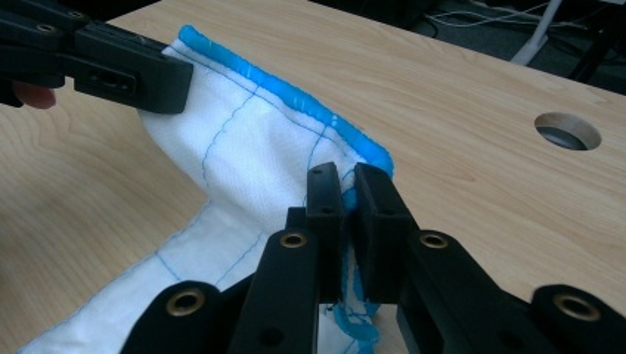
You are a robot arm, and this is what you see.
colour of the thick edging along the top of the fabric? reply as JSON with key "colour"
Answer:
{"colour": "blue"}
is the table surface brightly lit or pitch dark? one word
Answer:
Bright
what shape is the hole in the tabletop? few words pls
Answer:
Round
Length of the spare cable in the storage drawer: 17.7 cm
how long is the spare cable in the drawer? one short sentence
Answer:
The spare cable in the drawer is 17.7 cm long.
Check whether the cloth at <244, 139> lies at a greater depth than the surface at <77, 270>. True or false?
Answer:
false
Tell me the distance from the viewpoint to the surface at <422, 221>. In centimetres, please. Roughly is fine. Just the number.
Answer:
22
